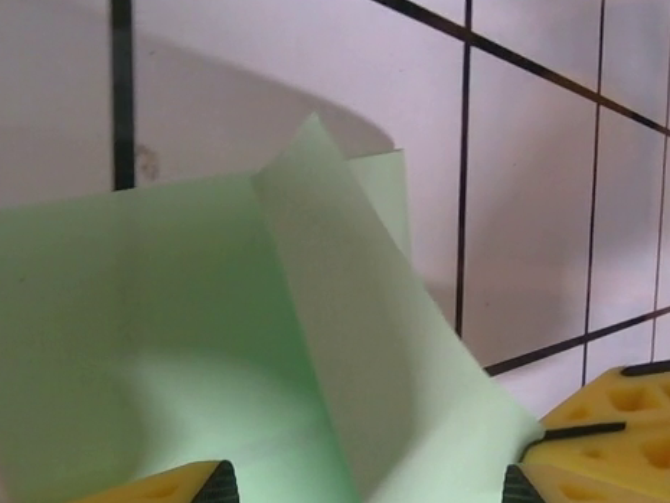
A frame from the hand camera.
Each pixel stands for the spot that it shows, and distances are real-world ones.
distance from the spot at (x=634, y=306) to the spot at (x=323, y=225) is roughly 23.0 centimeters
The depth at the spot at (x=412, y=159) is 14.7 centimeters.
The distance separating the spot at (x=533, y=437) and the spot at (x=193, y=43) is roughly 10.9 centimeters.
Between the spot at (x=193, y=43) and the spot at (x=634, y=306), the greater distance from the camera belongs to the spot at (x=634, y=306).
The spot at (x=254, y=492) sits 11.5 centimeters from the camera.
